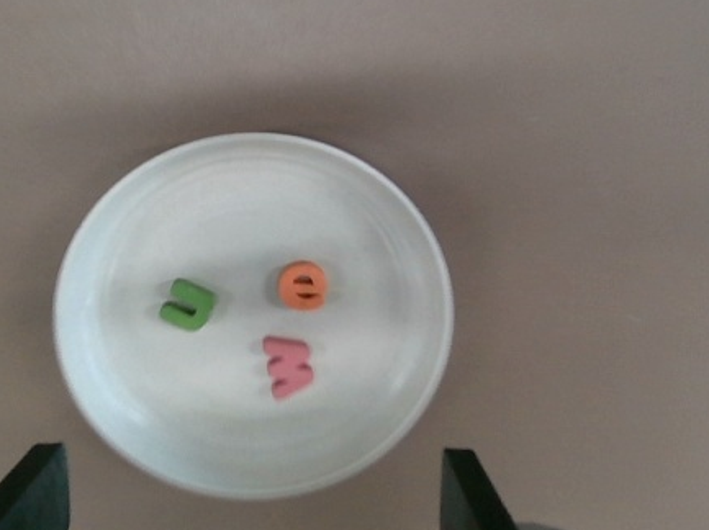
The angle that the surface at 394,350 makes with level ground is 23 degrees.
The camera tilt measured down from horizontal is 70 degrees.
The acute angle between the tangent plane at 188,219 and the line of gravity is 86 degrees.
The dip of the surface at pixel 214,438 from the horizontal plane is 19 degrees.
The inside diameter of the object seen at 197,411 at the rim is 7in.
